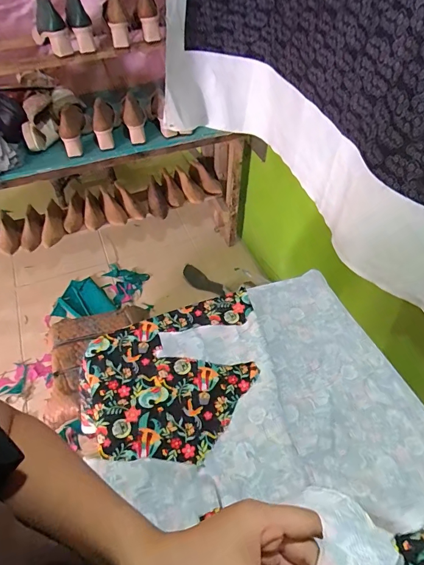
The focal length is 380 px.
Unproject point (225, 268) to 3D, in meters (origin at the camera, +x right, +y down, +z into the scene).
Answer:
(0.059, -0.064, 1.694)

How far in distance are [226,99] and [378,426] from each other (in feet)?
3.379

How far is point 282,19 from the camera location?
98.8 cm

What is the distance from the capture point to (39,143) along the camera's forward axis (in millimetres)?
1153

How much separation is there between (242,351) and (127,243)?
120.7cm

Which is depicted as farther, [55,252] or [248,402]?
[55,252]

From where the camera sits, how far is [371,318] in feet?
3.343

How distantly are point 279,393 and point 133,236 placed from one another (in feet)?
4.284

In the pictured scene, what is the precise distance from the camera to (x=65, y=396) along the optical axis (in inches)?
40.83

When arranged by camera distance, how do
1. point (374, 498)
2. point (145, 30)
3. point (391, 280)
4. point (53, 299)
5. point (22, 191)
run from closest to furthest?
1. point (374, 498)
2. point (391, 280)
3. point (145, 30)
4. point (53, 299)
5. point (22, 191)

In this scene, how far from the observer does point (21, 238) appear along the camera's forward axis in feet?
4.703

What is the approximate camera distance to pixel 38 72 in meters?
1.153

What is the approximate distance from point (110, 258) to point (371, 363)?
1.308 m

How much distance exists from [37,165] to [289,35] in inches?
31.52

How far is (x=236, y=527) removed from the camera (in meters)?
0.239

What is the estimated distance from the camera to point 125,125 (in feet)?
3.837

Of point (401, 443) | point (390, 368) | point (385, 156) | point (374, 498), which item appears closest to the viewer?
point (374, 498)

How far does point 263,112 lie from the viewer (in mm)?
1209

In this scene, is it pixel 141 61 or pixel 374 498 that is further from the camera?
pixel 141 61

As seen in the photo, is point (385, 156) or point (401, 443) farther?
point (385, 156)

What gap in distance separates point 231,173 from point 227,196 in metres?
0.113

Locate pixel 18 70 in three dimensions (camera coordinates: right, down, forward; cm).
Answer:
(-58.2, -63.7, 113.8)

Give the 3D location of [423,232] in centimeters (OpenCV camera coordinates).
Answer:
(39.5, -9.4, 70.8)
